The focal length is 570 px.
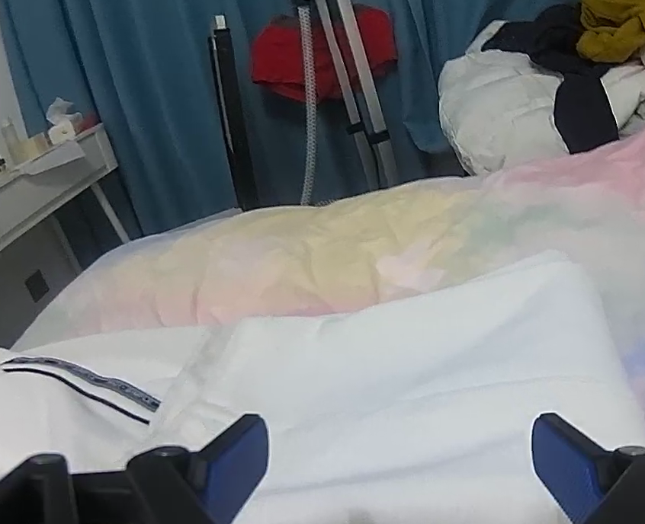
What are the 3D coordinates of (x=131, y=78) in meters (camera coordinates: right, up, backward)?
(-0.670, 0.630, -1.819)

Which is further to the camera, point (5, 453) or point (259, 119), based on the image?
point (259, 119)

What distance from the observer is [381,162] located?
1.458 metres

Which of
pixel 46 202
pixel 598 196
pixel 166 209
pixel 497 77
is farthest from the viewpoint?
pixel 166 209

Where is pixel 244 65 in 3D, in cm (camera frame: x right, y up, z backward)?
(-24.8, 59.5, -165.4)

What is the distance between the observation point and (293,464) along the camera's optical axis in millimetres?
302

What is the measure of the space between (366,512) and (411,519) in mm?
20

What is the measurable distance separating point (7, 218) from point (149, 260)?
3.359ft

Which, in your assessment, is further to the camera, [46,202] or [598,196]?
[46,202]

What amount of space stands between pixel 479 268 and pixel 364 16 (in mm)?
1232

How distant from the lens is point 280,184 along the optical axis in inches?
70.29

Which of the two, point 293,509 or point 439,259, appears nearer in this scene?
point 293,509

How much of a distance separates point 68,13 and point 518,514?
2108 millimetres

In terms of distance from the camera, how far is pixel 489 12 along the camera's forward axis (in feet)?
4.683

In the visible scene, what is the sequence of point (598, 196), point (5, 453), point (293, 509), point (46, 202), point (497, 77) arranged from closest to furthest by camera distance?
point (293, 509) < point (5, 453) < point (598, 196) < point (497, 77) < point (46, 202)

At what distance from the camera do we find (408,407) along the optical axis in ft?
1.031

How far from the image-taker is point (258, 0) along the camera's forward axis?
159.1 centimetres

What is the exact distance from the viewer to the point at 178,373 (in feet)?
1.465

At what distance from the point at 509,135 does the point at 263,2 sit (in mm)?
939

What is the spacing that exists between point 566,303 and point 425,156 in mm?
1305

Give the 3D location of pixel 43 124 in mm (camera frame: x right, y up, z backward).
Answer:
(-1082, 530, -1953)

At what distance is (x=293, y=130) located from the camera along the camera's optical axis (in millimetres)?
1711

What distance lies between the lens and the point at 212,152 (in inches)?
73.28
